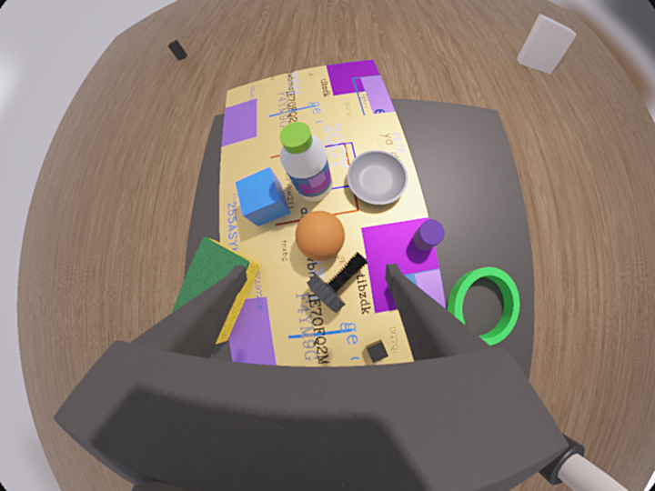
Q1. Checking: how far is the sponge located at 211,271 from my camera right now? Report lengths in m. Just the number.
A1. 0.278

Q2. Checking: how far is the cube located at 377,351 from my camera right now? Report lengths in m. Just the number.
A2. 0.259

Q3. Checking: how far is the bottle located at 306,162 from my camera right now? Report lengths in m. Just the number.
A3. 0.236

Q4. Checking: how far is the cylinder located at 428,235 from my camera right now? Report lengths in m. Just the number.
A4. 0.262

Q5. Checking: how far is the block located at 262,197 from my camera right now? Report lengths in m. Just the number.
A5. 0.280

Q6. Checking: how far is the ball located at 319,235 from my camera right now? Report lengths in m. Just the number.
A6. 0.255

